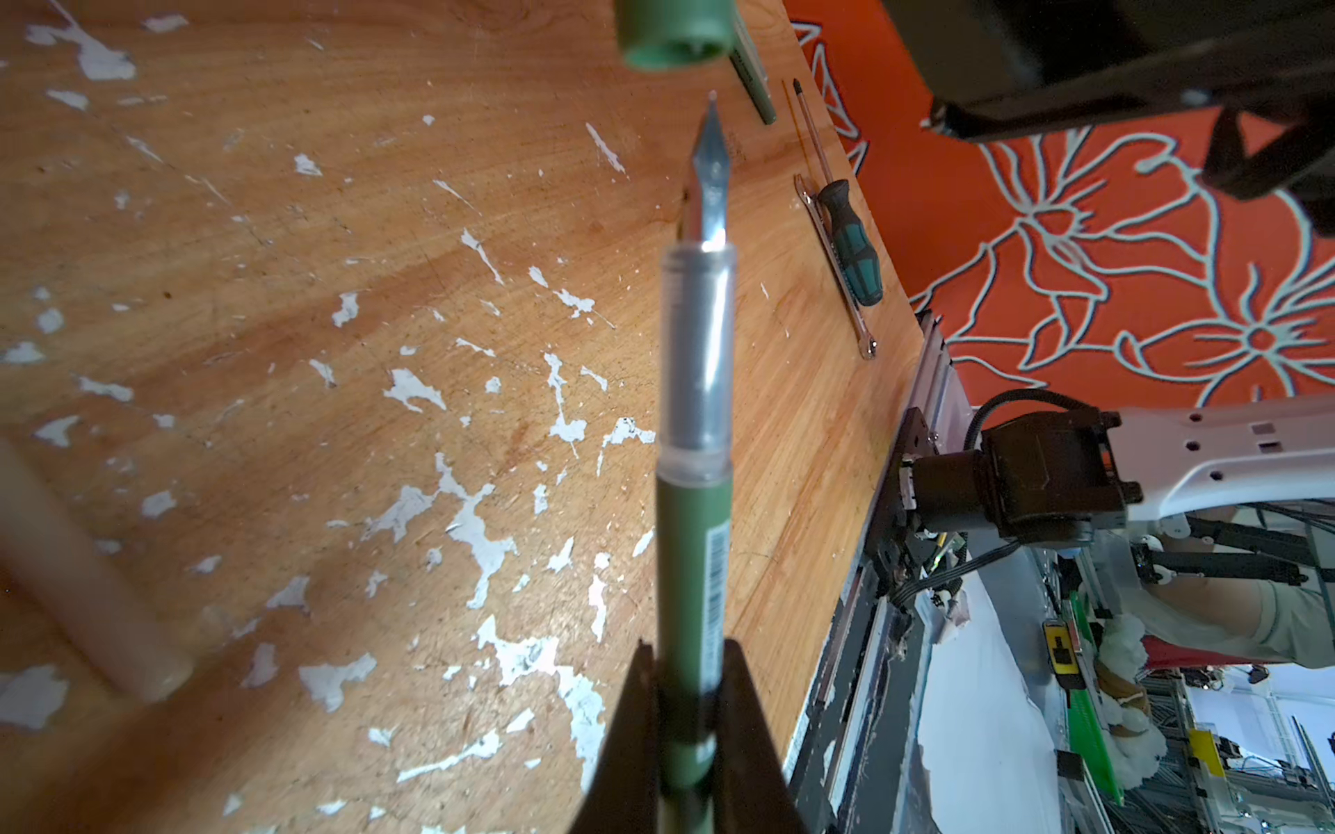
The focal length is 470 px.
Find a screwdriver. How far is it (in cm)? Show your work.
Location: (852, 245)
Edges: (798, 81), (873, 304)
Size in pixels = √((873 - 798)² + (304 - 81)²) = 235 px
Physical size ≈ 20.6 cm
Distance = focal length × physical size / size in pixels = 470 × 20.6 / 235 = 41.2 cm
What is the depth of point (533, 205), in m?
0.208
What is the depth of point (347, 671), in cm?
12.9
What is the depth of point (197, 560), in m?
0.114
